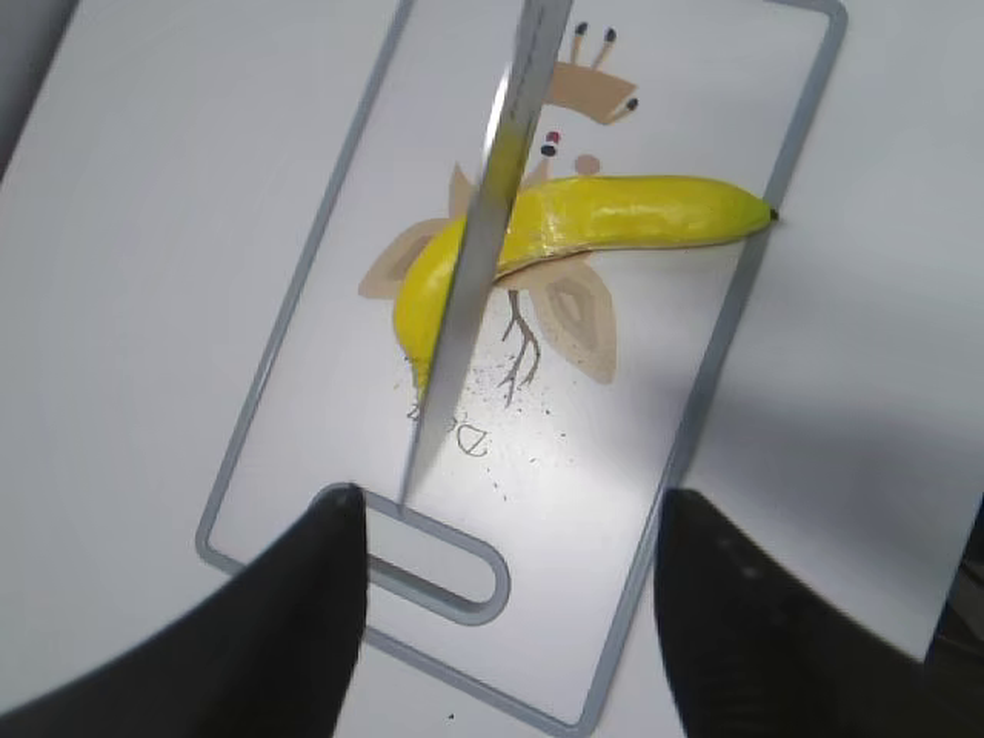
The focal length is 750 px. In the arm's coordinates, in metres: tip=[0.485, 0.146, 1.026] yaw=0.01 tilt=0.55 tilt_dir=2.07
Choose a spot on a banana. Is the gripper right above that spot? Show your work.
Banana: at (572, 216)
Spot straight below the gripper: (637, 471)
Offset right in the image ≈ -0.024 m
Offset up in the image ≈ 0.111 m
Image right, in the arm's axes = (cos(yaw), sin(yaw)) = (cos(0.01), sin(0.01)) = (1.000, 0.010)
Image up, in the arm's axes = (-sin(yaw), cos(yaw)) = (-0.010, 1.000)
Move = offset right × image right + offset up × image up = -0.024 × (1.000, 0.010) + 0.111 × (-0.010, 1.000) = (-0.025, 0.111) m
Goal = tip + move = (0.485, 0.146) + (-0.025, 0.111) = (0.460, 0.257) m
Distance to move = √((-0.025)² + 0.111²) = 0.114 m
Lined up (within 0.02 m)? 0.114 ≥ 0.02, so no
